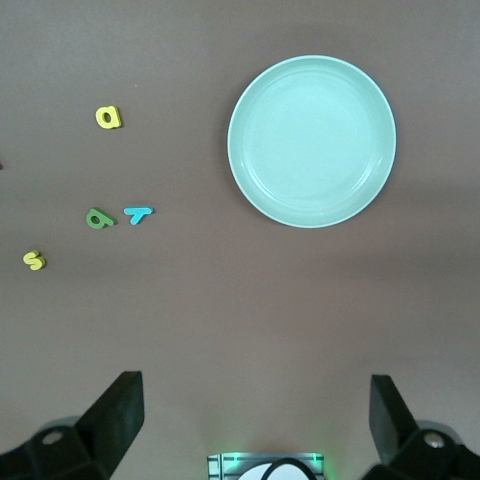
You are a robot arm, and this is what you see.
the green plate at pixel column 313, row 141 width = 19.8 cm
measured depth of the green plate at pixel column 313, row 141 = 47.3 cm
